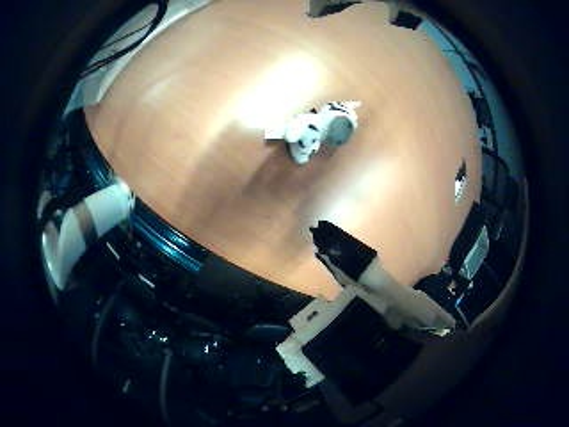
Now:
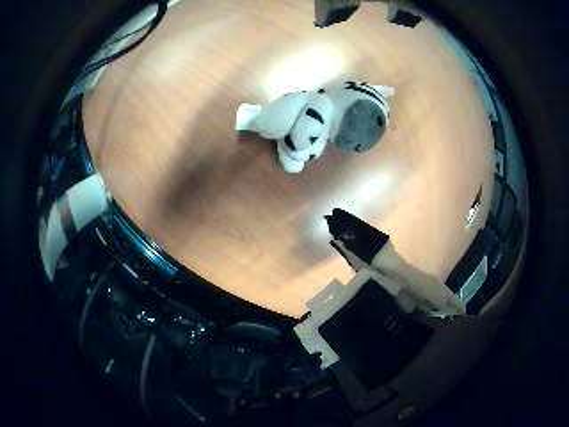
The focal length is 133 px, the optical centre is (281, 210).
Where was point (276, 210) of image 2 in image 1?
[292, 191]
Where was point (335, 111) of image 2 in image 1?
[324, 123]
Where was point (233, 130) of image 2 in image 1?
[261, 138]
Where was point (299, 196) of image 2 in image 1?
[307, 179]
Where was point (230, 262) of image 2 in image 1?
[257, 241]
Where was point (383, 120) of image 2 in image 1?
[351, 124]
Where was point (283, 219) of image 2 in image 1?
[297, 198]
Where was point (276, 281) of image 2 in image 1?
[295, 255]
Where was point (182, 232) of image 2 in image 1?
[216, 219]
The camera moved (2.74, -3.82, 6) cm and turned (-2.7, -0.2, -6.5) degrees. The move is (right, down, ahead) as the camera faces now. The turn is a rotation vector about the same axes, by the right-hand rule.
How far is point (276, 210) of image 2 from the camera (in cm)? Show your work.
Same point in image 1: (292, 191)
Lens distortion: small
With the camera's turn undone = (292, 191) rotated by (2.7, 0.2, 6.5) degrees = (295, 186)
Shift in y = 186 - 210 = -24 px
Pixels from centre = 186 - 210 = -24 px
Depth = (focal length · move down - pixels from centre · move ahead) / shift = (133 · (-3.82) - (-24) · 6) / (-24) = (-508.06 - (-144)) / (-24) = -364.06 / (-24) = 15.2 cm
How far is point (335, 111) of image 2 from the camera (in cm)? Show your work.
Same point in image 1: (324, 123)
Lens distortion: too large to triangulate
Estimated depth ≈ 7.2 cm
